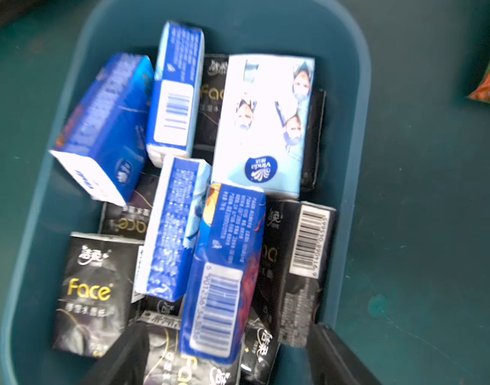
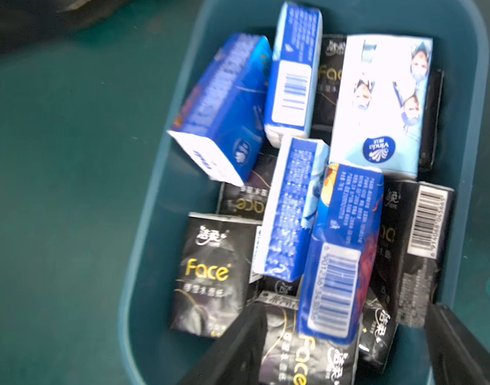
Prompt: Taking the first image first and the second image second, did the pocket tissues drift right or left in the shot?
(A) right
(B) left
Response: (A) right

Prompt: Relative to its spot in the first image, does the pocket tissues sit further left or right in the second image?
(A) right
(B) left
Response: (A) right

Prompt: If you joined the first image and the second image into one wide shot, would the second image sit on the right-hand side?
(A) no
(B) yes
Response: (A) no

